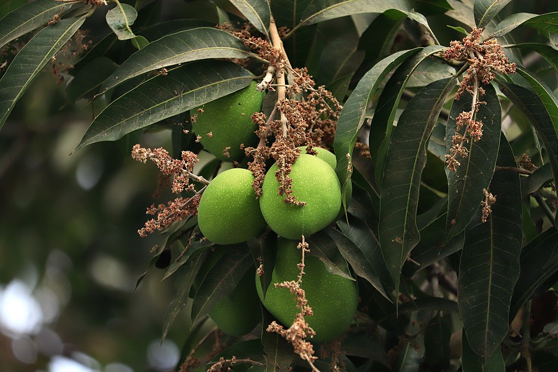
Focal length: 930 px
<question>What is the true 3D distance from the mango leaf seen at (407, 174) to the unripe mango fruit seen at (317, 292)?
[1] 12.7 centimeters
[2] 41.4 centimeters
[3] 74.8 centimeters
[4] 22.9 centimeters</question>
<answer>[1] 12.7 centimeters</answer>
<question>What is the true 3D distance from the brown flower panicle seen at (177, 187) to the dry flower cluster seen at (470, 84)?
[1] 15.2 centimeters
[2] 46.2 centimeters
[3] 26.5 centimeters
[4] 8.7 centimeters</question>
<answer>[3] 26.5 centimeters</answer>
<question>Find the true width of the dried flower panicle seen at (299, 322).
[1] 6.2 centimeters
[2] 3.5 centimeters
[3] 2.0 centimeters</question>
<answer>[2] 3.5 centimeters</answer>
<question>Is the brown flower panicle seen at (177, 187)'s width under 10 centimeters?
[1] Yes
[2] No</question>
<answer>[1] Yes</answer>
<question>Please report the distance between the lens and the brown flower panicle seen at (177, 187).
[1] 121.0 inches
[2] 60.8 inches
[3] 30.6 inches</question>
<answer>[3] 30.6 inches</answer>
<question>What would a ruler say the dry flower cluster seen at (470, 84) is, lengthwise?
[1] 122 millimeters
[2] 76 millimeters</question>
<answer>[1] 122 millimeters</answer>
